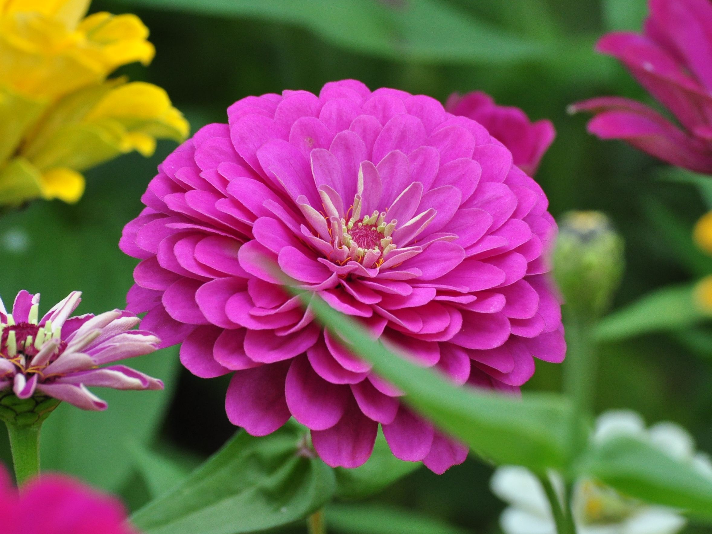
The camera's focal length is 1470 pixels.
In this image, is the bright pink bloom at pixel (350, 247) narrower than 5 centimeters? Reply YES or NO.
NO.
